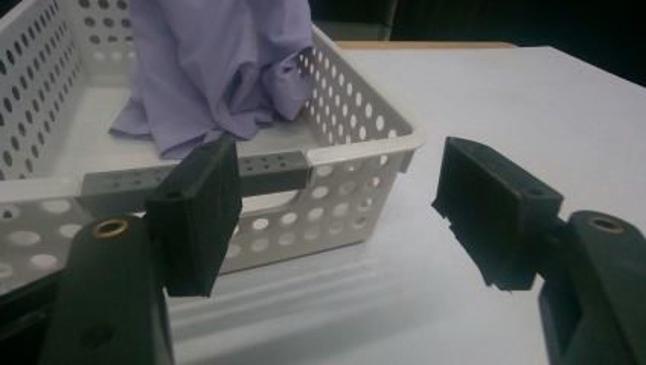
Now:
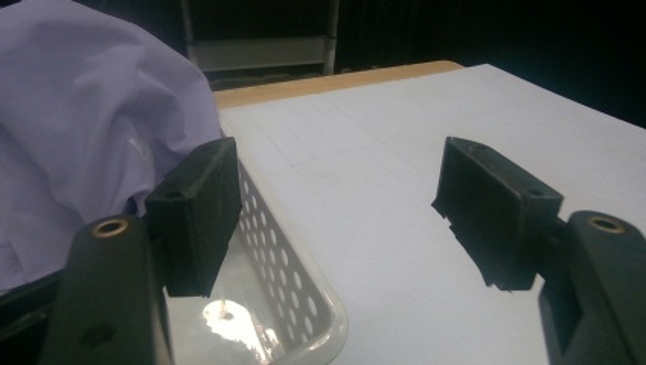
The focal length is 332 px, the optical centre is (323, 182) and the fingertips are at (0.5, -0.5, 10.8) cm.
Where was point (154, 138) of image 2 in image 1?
[259, 31]
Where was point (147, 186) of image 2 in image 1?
[253, 58]
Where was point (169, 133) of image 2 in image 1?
[272, 27]
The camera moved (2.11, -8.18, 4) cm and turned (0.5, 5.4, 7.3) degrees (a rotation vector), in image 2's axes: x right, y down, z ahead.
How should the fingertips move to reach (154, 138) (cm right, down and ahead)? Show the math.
In image 1: (259, 31)
Lens distortion: small
With the camera's turn undone = (259, 31) rotated by (-0.5, -5.4, -7.3) degrees = (207, 42)
Shift in y = 42 - 138 = -96 px
Pixels from centre = 42 - 182 = -140 px
Depth = (focal length * move down - pixels from centre * move ahead) / shift = (332 * (-8.18) - (-140) * 4) / (-96) = (-2715.76 - (-560)) / (-96) = -2155.76 / (-96) = 22.5 cm
Right of the camera: about -11.6 cm
Down from the camera: about -3.1 cm
Offset = (right, down, depth) - fingertips = (-11.6, -3.1, 22.5) - (0.5, -0.5, 10.8) = (-12.1, -2.6, 11.7) cm
If I closed now, would that point be between the fingertips? no
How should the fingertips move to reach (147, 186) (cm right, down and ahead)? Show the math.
In image 1: (253, 58)
Lens distortion: small
With the camera's turn undone = (253, 58) rotated by (-0.5, -5.4, -7.3) degrees = (204, 70)
Shift in y = 70 - 186 = -116 px
Pixels from centre = 70 - 182 = -112 px
Depth = (focal length * move down - pixels from centre * move ahead) / shift = (332 * (-8.18) - (-112) * 4) / (-116) = (-2715.76 - (-448)) / (-116) = -2267.76 / (-116) = 19.5 cm
Right of the camera = (x - centre x) * depth / focal length = (147 - 323) * 19.5 / 332 = -10.3 cm
Down from the camera = (y - centre y) * depth / focal length = (186 - 182) * 19.5 / 332 = 0.2 cm
Offset = (right, down, depth) - fingertips = (-10.3, 0.2, 19.5) - (0.5, -0.5, 10.8) = (-10.8, 0.7, 8.7) cm
If I closed now, would that point be between the fingertips? no
